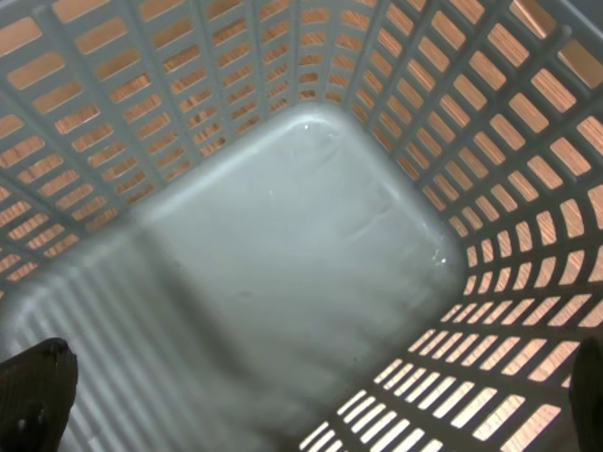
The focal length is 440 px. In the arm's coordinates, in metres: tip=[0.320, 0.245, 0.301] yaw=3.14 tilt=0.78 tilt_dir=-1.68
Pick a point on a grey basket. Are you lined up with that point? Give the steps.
Grey basket: pixel (528, 234)
Spot straight below the gripper: (274, 357)
Error right in the image: about 0.167 m
Error up in the image: about 0.081 m
Image right, in the arm's axes = (cos(yaw), sin(yaw)) = (cos(3.14), sin(3.14)) = (-1.000, 0.002)
Image up, in the arm's axes = (-sin(yaw), cos(yaw)) = (-0.002, -1.000)
Move = error right * image right + error up * image up = 0.167 * (-1.000, 0.002) + 0.081 * (-0.002, -1.000) = (-0.167, -0.081) m
Goal = tip + move = (0.320, 0.245) + (-0.167, -0.081) = (0.153, 0.164) m
Distance to move = sqrt((-0.167)^2 + (-0.081)^2) = 0.186 m
Lined up (within 0.02 m)? 0.186 >= 0.02, so no
